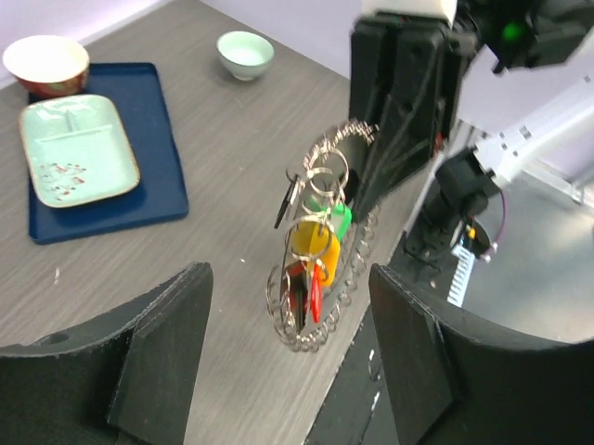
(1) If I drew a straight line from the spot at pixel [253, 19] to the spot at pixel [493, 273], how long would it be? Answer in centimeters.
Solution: 75.4 cm
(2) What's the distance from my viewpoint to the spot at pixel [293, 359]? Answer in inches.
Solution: 18.4 in
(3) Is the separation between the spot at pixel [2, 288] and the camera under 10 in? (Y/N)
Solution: N
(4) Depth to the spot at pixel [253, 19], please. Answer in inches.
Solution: 33.6 in
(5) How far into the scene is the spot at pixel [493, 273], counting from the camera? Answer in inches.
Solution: 23.8 in
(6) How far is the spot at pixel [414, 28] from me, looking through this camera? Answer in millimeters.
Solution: 211 mm
